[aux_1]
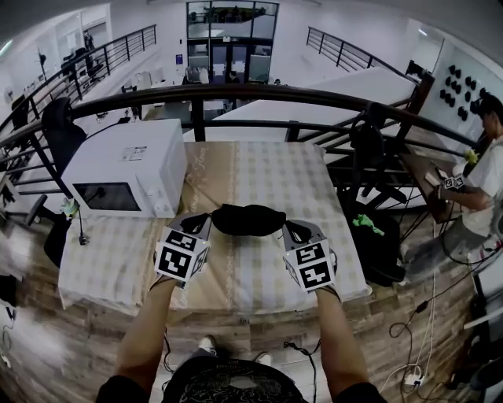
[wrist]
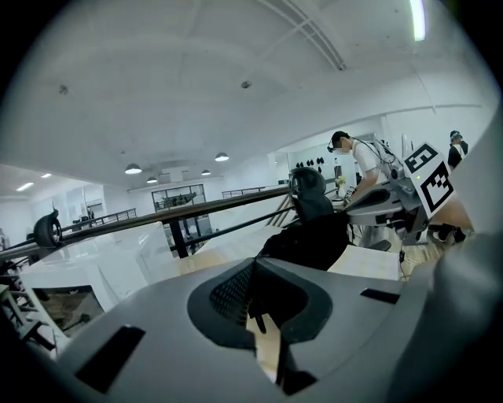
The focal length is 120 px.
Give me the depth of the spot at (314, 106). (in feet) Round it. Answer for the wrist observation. 7 feet
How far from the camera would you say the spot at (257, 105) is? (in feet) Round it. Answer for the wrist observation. 10 feet
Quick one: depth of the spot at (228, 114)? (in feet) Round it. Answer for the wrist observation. 10 feet
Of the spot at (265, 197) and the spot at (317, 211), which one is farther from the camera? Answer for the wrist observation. the spot at (265, 197)
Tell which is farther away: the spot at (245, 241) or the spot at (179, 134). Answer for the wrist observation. the spot at (179, 134)
